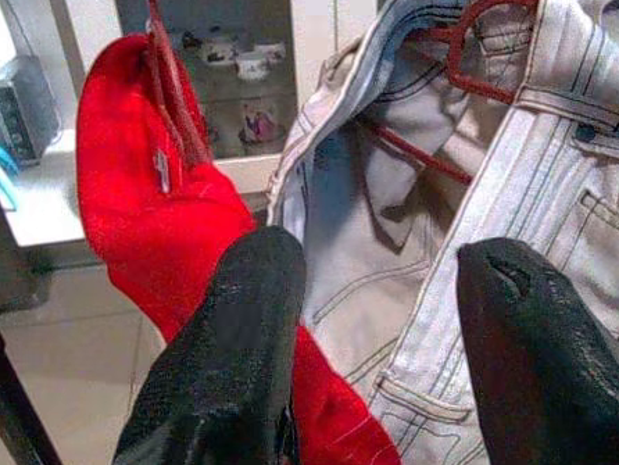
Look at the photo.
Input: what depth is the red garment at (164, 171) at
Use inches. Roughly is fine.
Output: Approximately 11 in.
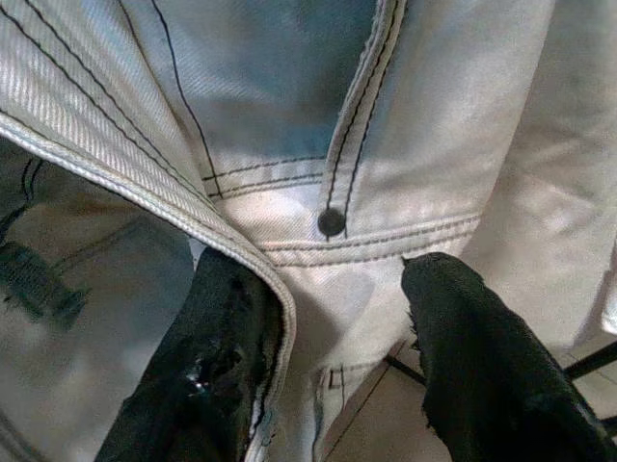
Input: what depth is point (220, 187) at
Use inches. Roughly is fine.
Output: Approximately 4 in.
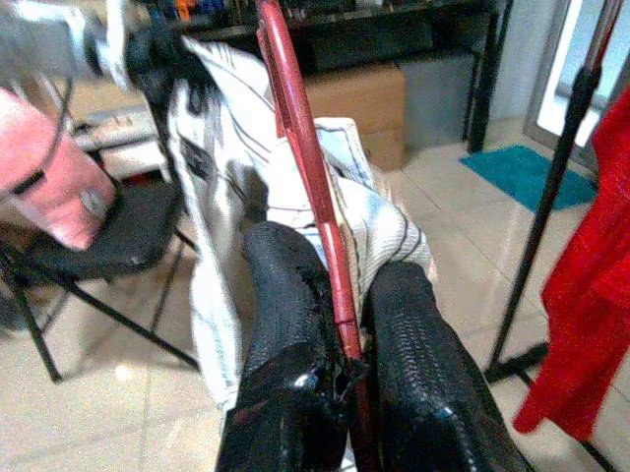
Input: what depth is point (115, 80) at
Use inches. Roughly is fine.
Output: Approximately 15 in.
